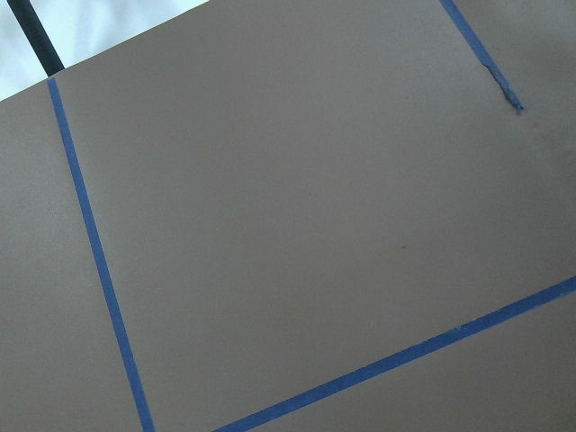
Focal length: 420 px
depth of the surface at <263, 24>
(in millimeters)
Around 433 millimeters.

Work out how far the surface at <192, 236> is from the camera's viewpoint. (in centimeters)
Looks like 39.2 centimeters.

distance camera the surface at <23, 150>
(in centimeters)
44.5 centimeters from the camera.

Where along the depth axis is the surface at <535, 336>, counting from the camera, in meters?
Depth: 0.327 meters.

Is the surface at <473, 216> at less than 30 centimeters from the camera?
No.

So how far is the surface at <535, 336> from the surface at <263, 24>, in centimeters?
The distance is about 38.1 centimeters.

